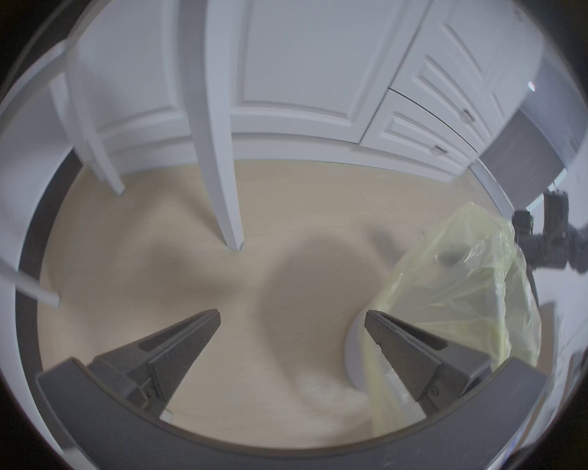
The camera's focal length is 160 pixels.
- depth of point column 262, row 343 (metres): 0.22
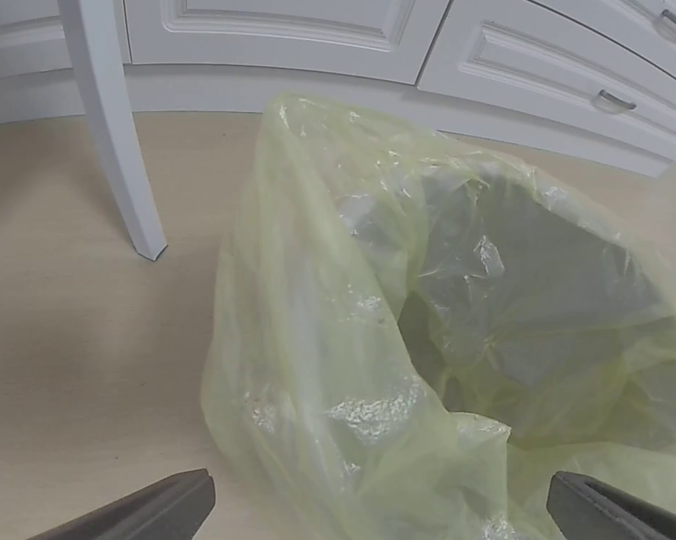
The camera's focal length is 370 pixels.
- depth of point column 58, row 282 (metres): 0.35
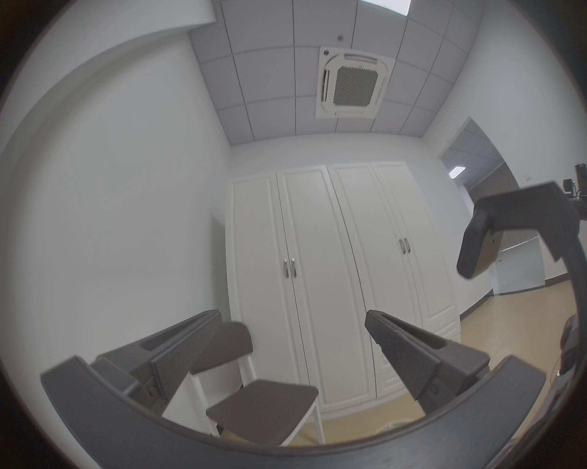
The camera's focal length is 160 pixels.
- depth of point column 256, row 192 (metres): 1.11
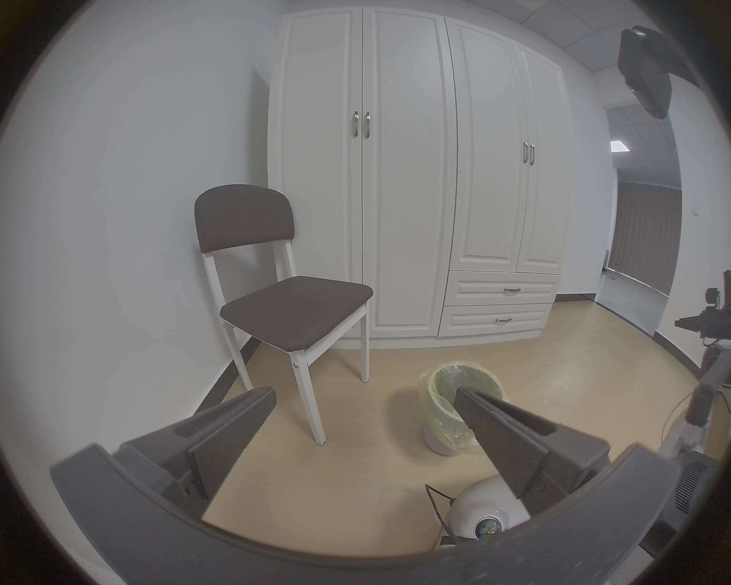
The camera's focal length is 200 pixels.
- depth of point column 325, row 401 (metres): 0.72
